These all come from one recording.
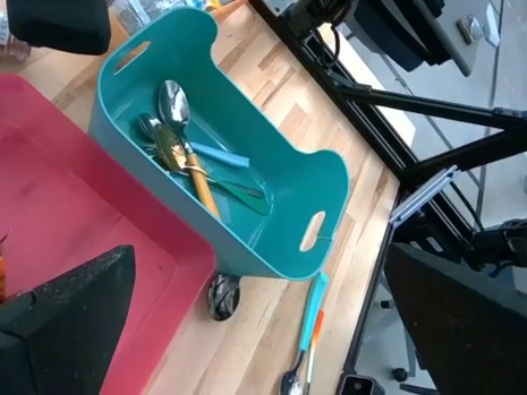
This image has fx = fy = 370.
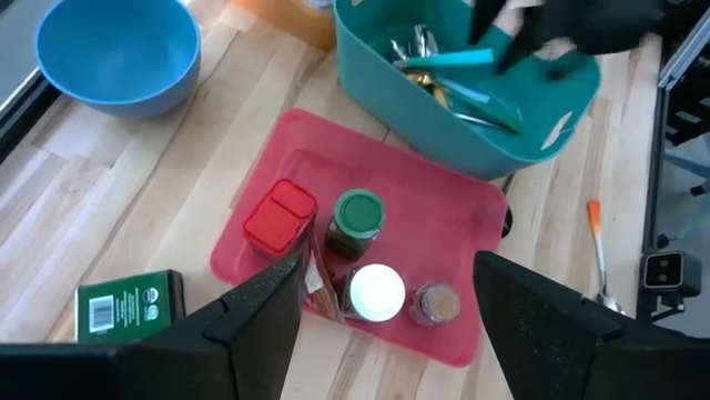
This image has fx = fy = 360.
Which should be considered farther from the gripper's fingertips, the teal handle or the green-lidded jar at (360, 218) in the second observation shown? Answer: teal handle
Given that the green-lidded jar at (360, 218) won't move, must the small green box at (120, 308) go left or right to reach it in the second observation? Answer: right
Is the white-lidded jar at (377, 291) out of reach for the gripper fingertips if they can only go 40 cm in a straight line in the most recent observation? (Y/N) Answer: N.
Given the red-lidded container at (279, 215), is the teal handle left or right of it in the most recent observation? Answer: right
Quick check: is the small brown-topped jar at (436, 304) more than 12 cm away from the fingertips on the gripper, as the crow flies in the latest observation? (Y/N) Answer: Y.
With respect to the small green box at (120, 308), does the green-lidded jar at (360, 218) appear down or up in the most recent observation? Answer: up
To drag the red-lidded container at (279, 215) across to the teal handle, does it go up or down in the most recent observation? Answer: up
